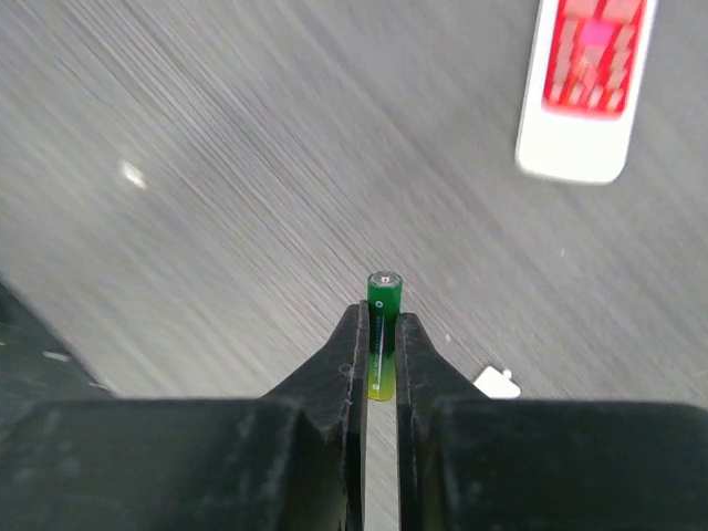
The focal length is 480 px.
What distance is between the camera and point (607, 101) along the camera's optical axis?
222 mm

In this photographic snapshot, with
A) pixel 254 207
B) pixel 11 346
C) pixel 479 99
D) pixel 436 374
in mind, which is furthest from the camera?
pixel 11 346

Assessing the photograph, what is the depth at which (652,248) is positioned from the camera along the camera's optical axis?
244 millimetres

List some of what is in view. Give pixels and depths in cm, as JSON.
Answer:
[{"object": "white slab", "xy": [585, 83], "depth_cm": 22.1}, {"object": "green battery", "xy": [383, 332], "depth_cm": 12.5}]

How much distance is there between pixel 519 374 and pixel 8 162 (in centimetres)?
30.7

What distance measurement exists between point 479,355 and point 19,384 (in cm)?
26.8

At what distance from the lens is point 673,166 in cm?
23.7

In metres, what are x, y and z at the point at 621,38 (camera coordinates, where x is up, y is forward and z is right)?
(0.108, 0.217, 0.127)

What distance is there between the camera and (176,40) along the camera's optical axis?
258 mm

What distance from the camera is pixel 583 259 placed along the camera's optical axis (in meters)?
0.249

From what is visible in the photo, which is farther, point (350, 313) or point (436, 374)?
point (350, 313)

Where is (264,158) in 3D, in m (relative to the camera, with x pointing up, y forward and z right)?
(0.057, 0.261, -0.047)

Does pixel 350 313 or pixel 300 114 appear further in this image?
pixel 300 114

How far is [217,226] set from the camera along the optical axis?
26.9 centimetres

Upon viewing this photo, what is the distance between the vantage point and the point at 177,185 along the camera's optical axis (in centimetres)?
26.8

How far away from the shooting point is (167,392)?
11.28 inches

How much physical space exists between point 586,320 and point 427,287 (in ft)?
0.296

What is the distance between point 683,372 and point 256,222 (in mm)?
252
